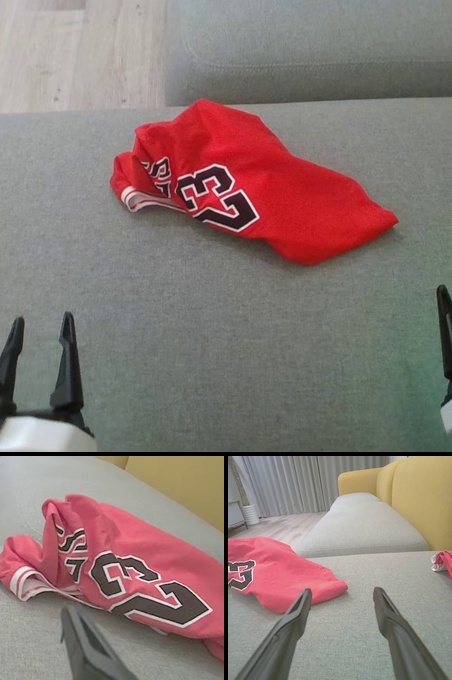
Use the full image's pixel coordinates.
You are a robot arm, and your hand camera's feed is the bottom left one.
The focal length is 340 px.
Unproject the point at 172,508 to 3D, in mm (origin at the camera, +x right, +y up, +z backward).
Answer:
(153, 160, -1016)

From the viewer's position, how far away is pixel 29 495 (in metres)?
0.827

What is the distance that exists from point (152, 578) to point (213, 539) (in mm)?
560

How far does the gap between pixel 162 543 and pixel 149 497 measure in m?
0.687

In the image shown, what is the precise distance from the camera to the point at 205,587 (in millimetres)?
374

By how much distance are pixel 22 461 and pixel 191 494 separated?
0.574m

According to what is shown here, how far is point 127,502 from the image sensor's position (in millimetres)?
888

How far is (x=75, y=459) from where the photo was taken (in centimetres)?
133.8

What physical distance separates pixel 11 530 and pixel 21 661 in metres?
0.510

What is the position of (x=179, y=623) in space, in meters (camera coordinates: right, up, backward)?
(0.054, -0.047, -0.314)

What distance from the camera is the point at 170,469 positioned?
138.6cm

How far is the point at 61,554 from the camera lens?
317 mm

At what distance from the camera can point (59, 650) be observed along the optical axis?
10.62 inches

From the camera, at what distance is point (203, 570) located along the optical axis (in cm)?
38.5

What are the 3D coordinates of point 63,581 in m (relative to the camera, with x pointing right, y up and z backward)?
(-0.045, -0.013, -0.327)

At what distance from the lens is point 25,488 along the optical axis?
0.884 meters
